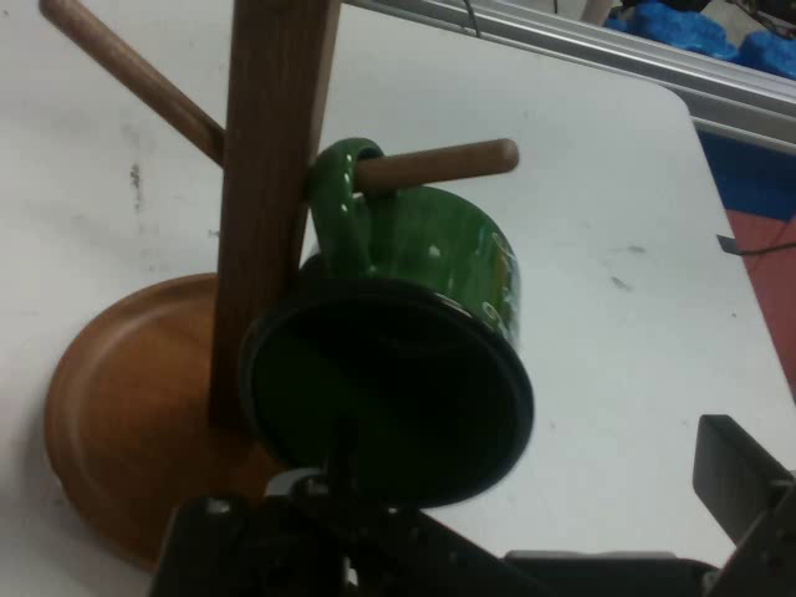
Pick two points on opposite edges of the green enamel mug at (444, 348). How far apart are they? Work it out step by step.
Actual size ≈ 7.3 cm
Opposite edges: (295, 290), (529, 381)
Size in the image = √((529 - 295)² + (381 - 290)²) = 251 px
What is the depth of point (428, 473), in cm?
25.1
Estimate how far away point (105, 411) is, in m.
0.298
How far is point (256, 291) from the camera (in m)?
0.245
